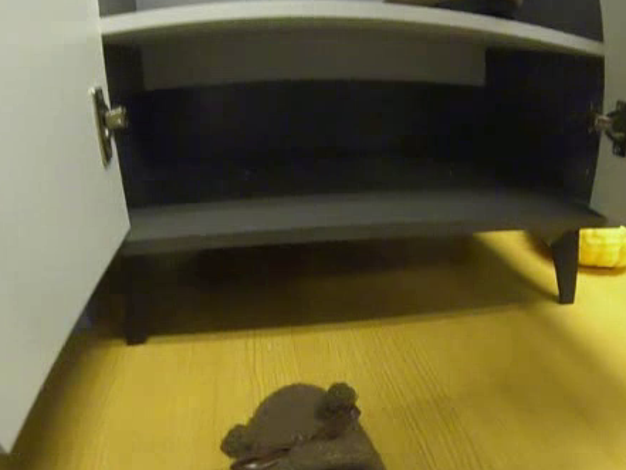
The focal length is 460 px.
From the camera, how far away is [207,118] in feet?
1.879

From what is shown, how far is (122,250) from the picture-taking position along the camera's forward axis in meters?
0.344

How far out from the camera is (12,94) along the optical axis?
0.168m

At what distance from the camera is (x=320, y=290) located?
506 millimetres

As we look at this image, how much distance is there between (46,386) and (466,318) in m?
0.423

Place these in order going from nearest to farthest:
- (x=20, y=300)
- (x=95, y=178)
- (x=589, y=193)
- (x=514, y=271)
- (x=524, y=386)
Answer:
(x=20, y=300)
(x=95, y=178)
(x=524, y=386)
(x=589, y=193)
(x=514, y=271)

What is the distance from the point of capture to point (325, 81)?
586mm

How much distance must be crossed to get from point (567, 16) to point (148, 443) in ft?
2.096

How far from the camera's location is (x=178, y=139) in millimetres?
573

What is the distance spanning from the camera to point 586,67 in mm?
381

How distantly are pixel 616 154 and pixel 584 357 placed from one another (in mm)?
225

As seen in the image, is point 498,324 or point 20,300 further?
point 498,324

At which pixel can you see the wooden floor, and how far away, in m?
(586, 396), 0.331 m

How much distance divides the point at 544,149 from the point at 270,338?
41.0 centimetres

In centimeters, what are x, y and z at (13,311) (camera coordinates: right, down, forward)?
(-13.1, 3.5, 16.5)

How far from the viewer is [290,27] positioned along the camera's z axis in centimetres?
39.0

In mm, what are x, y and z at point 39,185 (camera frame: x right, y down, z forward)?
(-136, -33, 198)

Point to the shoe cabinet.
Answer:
[331, 27]

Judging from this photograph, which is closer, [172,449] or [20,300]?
[20,300]
